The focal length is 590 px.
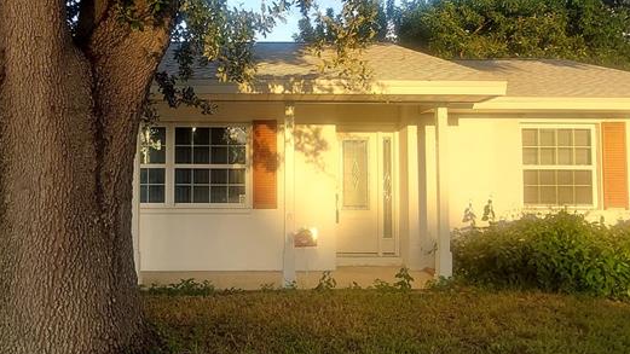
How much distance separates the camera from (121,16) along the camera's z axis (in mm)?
3637

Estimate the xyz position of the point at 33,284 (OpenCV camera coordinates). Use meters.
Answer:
(-1.72, 0.66, 3.44)

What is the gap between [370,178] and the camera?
946cm

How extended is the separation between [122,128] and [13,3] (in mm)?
1009

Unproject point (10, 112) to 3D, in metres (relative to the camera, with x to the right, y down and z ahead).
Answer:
(-1.87, -0.39, 3.39)

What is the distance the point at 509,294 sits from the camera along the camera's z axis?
23.8 feet

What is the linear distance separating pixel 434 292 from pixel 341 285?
1.18 m

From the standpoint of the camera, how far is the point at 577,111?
357 inches

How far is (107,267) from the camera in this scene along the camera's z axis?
372 cm

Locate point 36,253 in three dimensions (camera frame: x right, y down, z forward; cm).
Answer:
(-169, 46, 342)

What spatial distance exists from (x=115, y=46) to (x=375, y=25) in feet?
7.56

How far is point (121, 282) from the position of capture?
12.7 ft

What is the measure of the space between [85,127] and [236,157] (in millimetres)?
5049

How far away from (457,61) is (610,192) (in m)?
3.73

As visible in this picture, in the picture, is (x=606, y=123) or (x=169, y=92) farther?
(x=606, y=123)

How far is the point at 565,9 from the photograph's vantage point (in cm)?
2219

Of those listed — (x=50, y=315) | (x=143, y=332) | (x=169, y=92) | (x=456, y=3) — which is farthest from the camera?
(x=456, y=3)

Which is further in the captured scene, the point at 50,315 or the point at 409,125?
the point at 409,125

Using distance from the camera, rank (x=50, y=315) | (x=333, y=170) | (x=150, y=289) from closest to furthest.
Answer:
1. (x=50, y=315)
2. (x=150, y=289)
3. (x=333, y=170)

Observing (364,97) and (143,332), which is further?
(364,97)

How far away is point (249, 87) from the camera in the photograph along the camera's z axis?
22.4ft

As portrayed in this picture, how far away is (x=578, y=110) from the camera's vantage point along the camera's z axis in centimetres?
898

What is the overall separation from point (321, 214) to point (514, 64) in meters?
5.28
